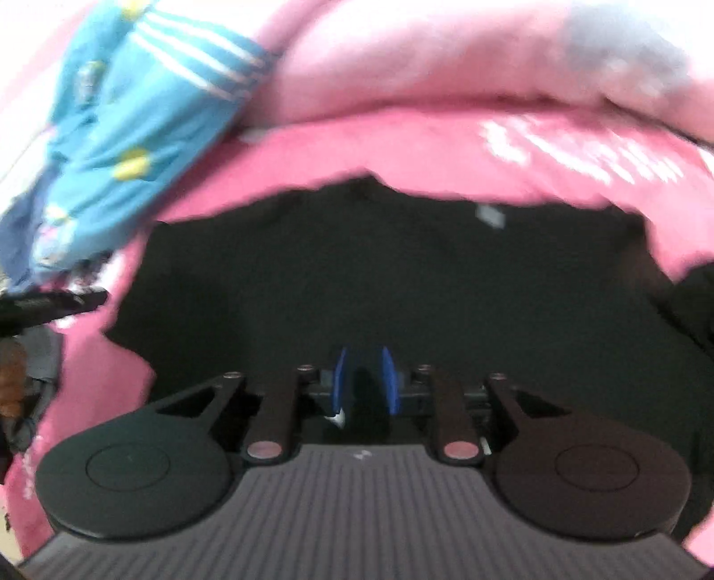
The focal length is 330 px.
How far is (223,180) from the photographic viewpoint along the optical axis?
1.314 feet

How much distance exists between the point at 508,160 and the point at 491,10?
146 mm

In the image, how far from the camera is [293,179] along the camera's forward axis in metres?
0.35

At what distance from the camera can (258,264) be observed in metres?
0.30

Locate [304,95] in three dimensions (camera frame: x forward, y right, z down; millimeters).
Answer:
(330, -65, -199)

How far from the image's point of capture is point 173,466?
46 millimetres

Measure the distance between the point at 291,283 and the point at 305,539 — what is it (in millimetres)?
253

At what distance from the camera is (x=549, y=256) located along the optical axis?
226 mm

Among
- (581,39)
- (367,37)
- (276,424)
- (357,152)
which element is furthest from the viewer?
(357,152)

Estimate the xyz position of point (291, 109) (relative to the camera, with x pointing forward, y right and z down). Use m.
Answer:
(0.352, -0.084, -0.193)

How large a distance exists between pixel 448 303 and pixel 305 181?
205mm

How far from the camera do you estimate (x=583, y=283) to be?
20.7 cm

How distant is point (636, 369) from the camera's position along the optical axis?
0.16 m

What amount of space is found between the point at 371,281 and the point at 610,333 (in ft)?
0.62

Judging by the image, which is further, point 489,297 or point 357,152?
point 357,152

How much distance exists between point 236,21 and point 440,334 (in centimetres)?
38.8

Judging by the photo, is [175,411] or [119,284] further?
[119,284]

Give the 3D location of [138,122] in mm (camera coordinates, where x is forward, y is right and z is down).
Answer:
(316, -283, -191)

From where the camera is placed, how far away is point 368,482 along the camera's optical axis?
1.88 inches

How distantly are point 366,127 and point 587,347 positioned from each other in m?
0.31

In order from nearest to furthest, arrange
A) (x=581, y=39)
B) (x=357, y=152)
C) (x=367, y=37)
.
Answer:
(x=581, y=39), (x=367, y=37), (x=357, y=152)

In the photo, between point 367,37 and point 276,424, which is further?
point 367,37

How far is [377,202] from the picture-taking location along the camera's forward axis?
0.30 m
